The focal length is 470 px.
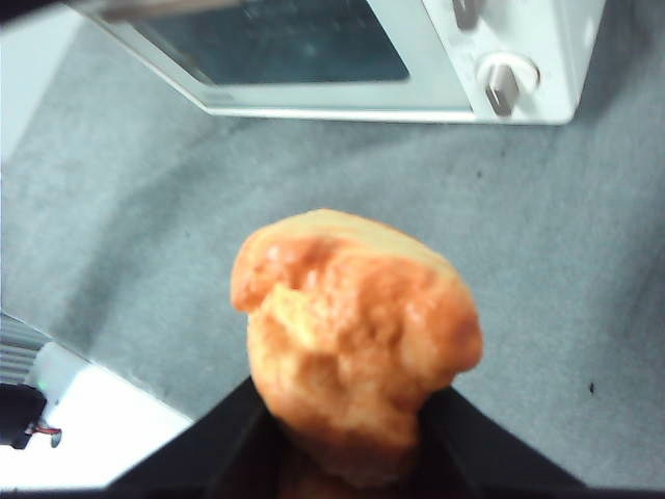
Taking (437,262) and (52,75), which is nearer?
(437,262)

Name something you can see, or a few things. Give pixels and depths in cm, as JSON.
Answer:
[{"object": "oven", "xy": [313, 53], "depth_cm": 33.7}, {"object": "golden-brown bread", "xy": [353, 337], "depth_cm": 7.8}]

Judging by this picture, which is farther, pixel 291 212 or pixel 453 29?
pixel 291 212

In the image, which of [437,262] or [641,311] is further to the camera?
[641,311]

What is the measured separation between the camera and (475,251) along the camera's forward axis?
1.108ft

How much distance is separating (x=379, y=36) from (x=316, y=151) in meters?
0.170

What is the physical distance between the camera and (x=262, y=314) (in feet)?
0.280

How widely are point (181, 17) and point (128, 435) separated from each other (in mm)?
369

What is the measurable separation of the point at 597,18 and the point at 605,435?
0.840 ft

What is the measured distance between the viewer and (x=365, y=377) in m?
0.078

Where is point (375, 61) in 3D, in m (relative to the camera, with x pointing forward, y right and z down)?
(0.318, 0.024, -0.126)

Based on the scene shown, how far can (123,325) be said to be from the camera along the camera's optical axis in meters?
0.497

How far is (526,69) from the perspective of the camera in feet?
0.875

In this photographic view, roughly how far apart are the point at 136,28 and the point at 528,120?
1.077 feet

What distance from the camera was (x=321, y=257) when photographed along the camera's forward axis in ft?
0.275

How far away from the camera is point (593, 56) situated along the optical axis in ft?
1.125

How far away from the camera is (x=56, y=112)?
2.477 ft

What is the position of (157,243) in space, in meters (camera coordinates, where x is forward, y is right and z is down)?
(0.516, -0.201, -0.005)
